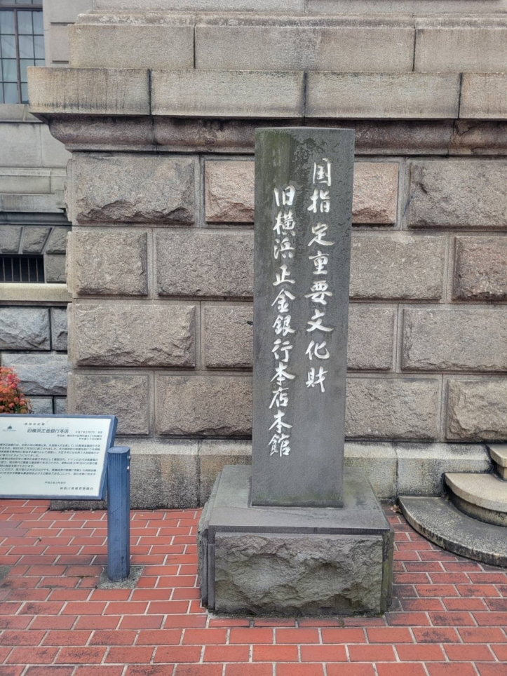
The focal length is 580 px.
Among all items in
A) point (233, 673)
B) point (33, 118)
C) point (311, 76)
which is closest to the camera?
point (233, 673)

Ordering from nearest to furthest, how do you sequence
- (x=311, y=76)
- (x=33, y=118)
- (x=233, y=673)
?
(x=233, y=673)
(x=311, y=76)
(x=33, y=118)

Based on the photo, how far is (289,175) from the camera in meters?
3.37

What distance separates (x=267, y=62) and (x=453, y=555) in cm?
398

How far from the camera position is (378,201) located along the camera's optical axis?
4.64 metres

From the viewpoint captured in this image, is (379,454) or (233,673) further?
(379,454)

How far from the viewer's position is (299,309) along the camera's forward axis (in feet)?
11.5

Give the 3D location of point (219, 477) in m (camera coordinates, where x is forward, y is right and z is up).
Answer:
(4.18, -0.25, -1.01)

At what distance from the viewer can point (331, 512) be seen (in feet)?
11.8

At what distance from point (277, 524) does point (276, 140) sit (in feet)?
7.40

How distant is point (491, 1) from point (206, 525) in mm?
4622

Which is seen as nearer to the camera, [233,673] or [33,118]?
[233,673]

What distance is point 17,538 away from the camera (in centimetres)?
436

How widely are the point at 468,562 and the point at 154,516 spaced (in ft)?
8.01

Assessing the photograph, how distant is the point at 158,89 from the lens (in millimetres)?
4438

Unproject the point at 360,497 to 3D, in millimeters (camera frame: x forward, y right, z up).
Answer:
(3828, 705, -1056)

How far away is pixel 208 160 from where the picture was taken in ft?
15.4

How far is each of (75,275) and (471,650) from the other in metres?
3.81

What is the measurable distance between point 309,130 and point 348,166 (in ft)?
1.00

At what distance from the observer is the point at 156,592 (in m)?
3.66

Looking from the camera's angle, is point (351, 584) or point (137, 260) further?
point (137, 260)

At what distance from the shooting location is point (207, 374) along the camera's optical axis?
193 inches

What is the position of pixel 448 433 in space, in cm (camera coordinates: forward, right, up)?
(493, 166, -82)
